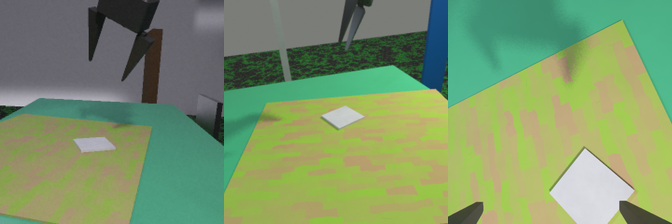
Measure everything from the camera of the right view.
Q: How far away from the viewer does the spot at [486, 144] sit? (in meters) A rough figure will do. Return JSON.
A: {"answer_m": 0.39}
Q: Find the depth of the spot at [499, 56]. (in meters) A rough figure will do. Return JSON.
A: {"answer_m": 0.44}
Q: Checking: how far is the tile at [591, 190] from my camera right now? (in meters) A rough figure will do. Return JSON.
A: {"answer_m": 0.30}
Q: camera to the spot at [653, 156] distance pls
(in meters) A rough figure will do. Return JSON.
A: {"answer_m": 0.29}
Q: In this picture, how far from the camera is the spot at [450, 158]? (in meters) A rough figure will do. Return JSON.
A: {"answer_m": 0.42}
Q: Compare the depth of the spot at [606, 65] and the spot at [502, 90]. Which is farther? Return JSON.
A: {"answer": "spot at [502, 90]"}
